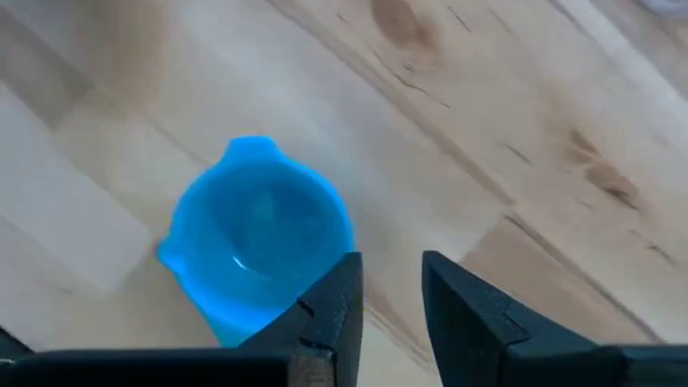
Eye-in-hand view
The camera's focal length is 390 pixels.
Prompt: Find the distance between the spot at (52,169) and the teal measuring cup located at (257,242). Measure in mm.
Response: 112 mm

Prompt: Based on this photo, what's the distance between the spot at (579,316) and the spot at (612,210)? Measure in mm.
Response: 57 mm

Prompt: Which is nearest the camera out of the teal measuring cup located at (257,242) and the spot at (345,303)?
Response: The spot at (345,303)

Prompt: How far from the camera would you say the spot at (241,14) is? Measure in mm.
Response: 181 mm

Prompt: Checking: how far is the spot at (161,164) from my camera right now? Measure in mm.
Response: 192 mm

